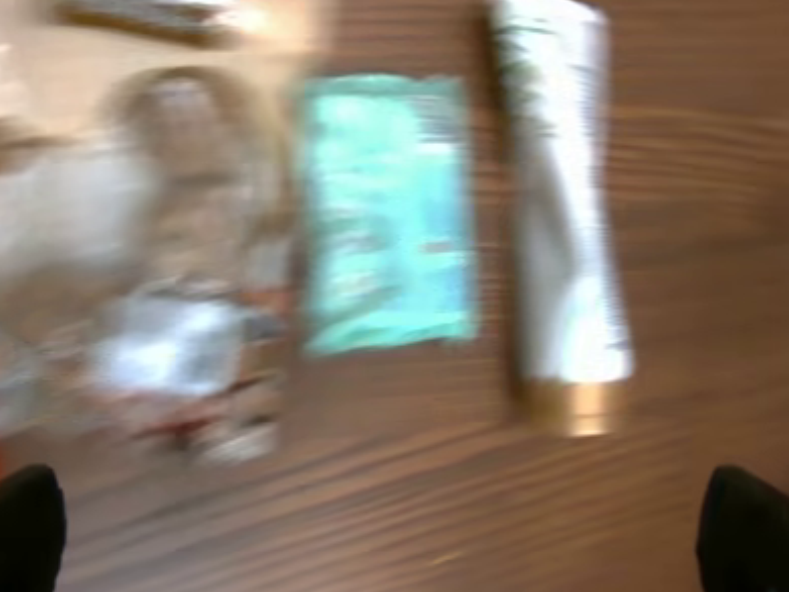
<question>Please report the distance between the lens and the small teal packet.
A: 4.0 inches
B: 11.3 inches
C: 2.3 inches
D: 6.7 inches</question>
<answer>B: 11.3 inches</answer>
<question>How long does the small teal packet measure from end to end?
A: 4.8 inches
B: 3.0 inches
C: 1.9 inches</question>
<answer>A: 4.8 inches</answer>
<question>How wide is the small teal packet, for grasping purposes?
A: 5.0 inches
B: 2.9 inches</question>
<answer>B: 2.9 inches</answer>
